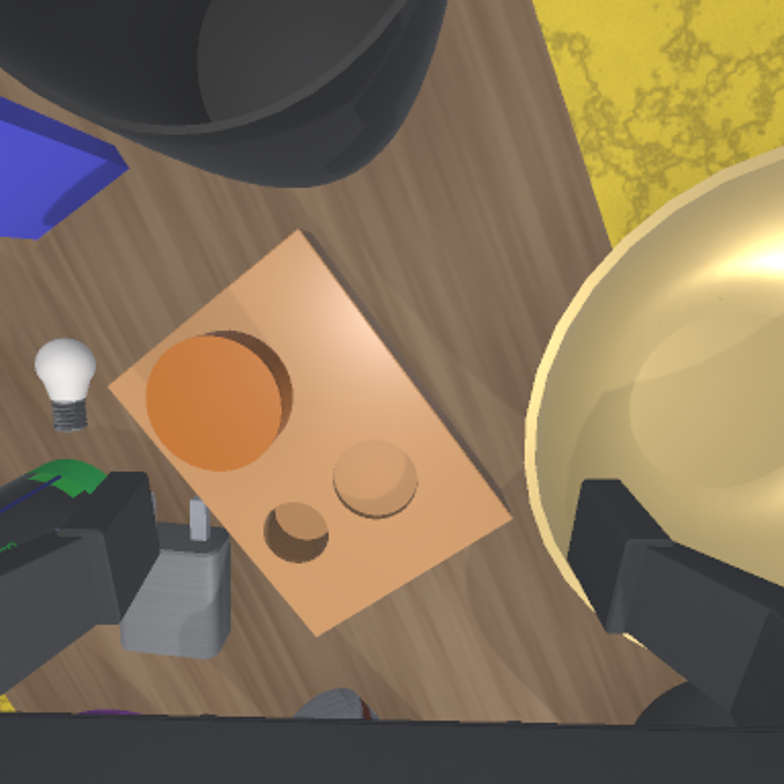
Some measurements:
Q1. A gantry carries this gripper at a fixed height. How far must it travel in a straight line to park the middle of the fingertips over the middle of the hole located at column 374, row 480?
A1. About 1.6 cm.

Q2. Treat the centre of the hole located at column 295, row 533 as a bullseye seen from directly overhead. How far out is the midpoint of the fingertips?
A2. About 4.8 cm.

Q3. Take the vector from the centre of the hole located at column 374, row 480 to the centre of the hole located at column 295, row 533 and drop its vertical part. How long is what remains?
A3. About 3.6 cm.

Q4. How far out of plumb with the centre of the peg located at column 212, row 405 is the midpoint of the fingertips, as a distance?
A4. About 5.2 cm.

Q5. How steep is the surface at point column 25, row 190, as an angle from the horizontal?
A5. About 90°.

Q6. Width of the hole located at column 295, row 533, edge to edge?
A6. About 2.4 cm.

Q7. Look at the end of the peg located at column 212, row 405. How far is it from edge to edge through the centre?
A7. About 4.3 cm.

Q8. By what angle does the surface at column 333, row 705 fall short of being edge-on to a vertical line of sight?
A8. About 1°.

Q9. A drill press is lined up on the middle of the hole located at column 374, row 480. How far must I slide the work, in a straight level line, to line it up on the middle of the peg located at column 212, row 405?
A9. About 5.8 cm.

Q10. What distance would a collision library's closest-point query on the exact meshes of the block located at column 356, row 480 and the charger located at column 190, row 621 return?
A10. About 0.6 cm.

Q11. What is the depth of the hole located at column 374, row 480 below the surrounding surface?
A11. About 0.3 cm.

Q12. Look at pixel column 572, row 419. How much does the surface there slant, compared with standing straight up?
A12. About 46°.

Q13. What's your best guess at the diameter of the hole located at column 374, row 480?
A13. About 2.9 cm.

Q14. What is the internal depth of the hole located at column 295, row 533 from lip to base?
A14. About 1.7 cm.

